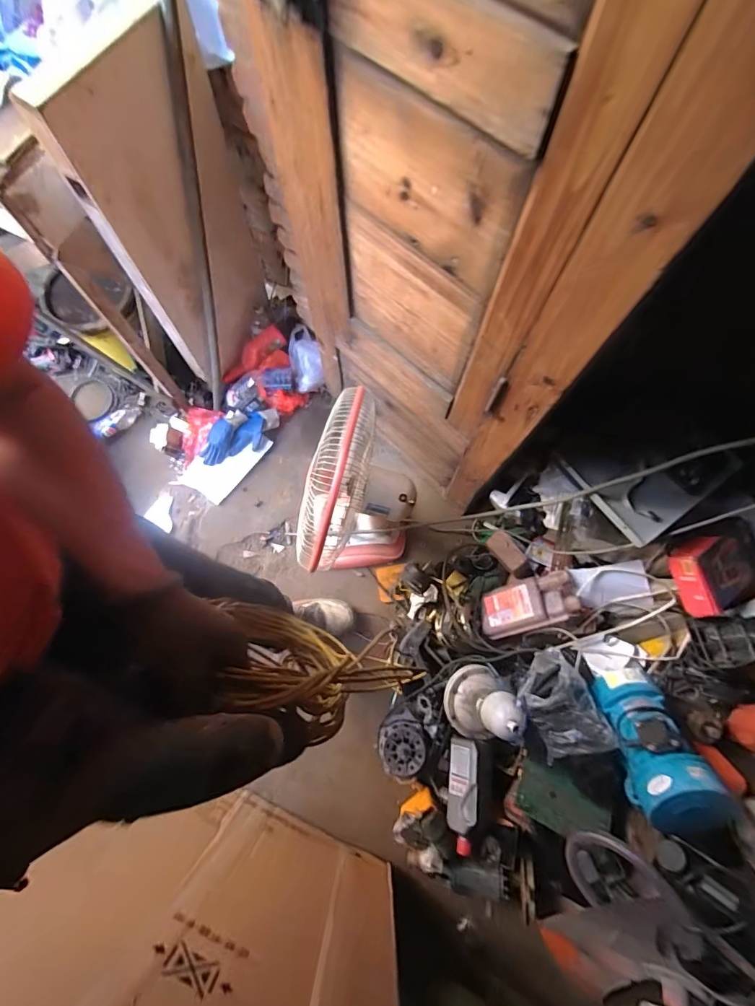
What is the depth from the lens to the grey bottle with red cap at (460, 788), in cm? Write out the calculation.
Edges: (462, 738), (460, 853)
Actual size across the line of sight ≈ 27.0 cm
Apparent size = √((462 − 460)² + (853 − 738)²) = 115 px
Focal length ≈ 420 px
Depth = focal length × actual size ÷ apparent size = 420 × 27.0 ÷ 115 = 98.6 cm
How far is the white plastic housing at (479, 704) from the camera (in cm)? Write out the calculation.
Edges: (442, 705), (521, 705)
Actual size across the line of sight ≈ 18.6 cm
Apparent size = 521 − 442 = 79 px
Depth = focal length × actual size ÷ apparent size = 420 × 18.6 ÷ 79 = 98.9 cm
